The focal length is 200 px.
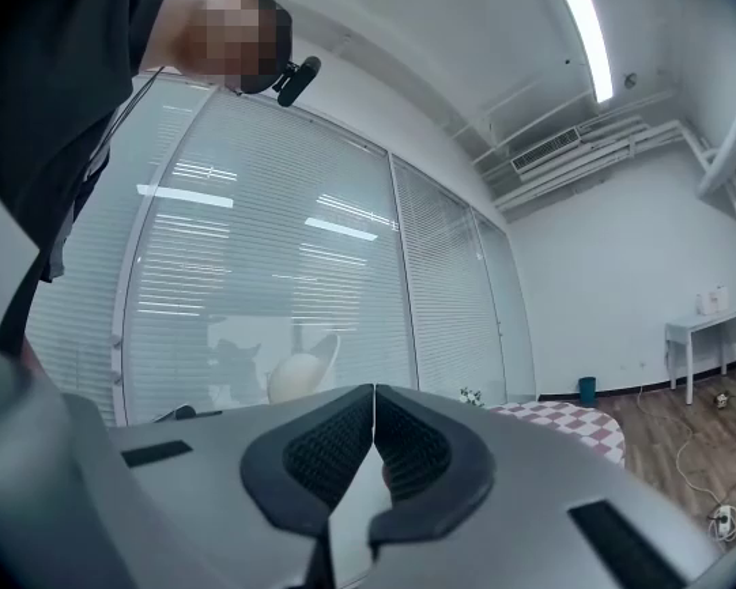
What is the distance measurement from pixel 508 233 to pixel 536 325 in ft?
4.51

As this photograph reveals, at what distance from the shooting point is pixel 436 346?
42.03 inches

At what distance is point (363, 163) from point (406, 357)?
3.584 feet

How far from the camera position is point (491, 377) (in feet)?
4.50

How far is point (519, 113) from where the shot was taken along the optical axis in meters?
1.56

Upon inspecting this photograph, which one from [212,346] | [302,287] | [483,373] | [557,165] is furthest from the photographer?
[557,165]

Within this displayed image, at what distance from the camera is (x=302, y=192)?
812 millimetres

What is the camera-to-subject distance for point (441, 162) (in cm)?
170.2

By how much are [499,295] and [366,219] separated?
1.56m

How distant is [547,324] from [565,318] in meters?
0.24

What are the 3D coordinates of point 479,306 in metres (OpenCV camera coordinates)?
(0.866, 0.101, 1.469)

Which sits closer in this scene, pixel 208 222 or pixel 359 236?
pixel 208 222

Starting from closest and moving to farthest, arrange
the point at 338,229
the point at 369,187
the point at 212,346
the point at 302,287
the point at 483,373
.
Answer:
the point at 212,346 < the point at 302,287 < the point at 338,229 < the point at 369,187 < the point at 483,373

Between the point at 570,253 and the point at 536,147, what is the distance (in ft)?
4.66

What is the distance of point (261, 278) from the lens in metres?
0.66

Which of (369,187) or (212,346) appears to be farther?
(369,187)

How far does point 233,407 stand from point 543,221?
3652 mm

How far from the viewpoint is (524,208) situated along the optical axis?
2.49 meters

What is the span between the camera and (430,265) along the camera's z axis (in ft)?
3.95

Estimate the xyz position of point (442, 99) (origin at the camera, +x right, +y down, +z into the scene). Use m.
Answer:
(0.797, -2.138, 1.636)

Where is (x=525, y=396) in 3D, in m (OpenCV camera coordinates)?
(1.716, 1.148, 1.783)

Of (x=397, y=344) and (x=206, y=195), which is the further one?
(x=397, y=344)

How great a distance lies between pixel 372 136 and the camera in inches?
45.20
